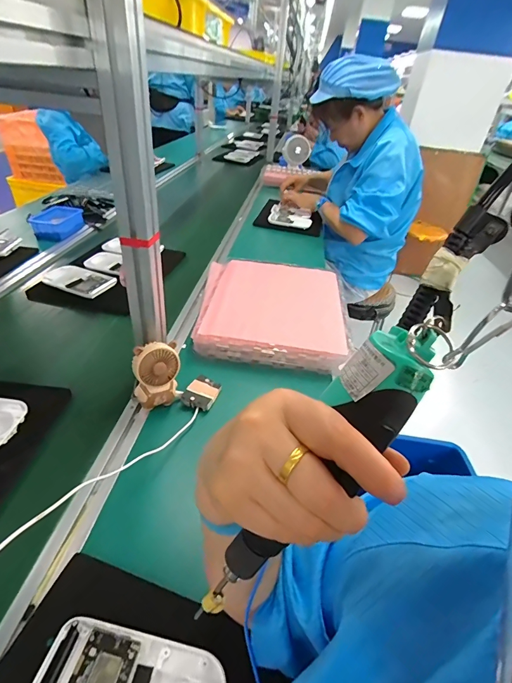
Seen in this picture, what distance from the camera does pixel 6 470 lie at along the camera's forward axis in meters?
0.46

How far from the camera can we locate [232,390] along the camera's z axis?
0.60 metres

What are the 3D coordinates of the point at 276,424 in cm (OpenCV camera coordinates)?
(1.1, 4.2, 18.1)

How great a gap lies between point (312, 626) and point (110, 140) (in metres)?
0.50

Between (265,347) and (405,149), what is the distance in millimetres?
804

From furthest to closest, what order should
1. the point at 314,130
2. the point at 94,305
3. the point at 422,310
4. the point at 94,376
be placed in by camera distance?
1. the point at 314,130
2. the point at 94,305
3. the point at 94,376
4. the point at 422,310

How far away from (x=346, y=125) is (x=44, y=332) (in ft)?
3.47

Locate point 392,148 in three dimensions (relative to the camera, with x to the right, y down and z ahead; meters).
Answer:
(0.403, -0.570, 1.043)

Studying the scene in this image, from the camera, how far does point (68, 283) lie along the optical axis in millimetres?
827

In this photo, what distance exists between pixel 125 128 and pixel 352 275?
3.376 feet

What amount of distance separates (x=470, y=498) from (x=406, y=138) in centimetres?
110.9

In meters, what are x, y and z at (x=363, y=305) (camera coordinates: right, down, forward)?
(0.407, -0.136, 1.338)

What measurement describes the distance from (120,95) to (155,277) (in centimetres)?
21.2

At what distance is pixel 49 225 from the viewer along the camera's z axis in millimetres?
1006

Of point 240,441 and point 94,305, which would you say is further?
point 94,305

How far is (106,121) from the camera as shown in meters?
0.38

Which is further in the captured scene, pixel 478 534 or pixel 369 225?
pixel 369 225

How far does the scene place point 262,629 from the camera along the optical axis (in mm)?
295

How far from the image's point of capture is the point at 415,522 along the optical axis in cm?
22.6

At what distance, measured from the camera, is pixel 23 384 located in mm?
567

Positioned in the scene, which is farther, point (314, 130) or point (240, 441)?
point (314, 130)

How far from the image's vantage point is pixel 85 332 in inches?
27.24

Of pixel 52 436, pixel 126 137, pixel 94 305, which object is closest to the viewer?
pixel 126 137
